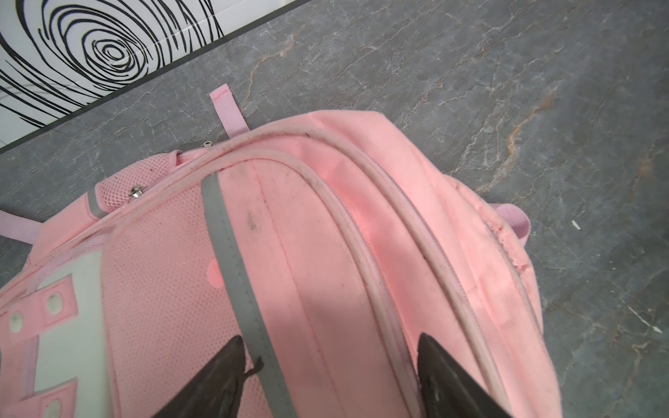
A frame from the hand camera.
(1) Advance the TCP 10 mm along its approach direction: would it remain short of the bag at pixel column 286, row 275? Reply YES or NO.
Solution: YES
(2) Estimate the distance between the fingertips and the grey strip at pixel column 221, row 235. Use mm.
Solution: About 76 mm.
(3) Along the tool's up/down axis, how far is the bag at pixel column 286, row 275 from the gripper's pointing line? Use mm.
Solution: It's 11 mm up.
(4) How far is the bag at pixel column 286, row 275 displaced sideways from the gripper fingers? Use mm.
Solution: My estimate is 21 mm left.
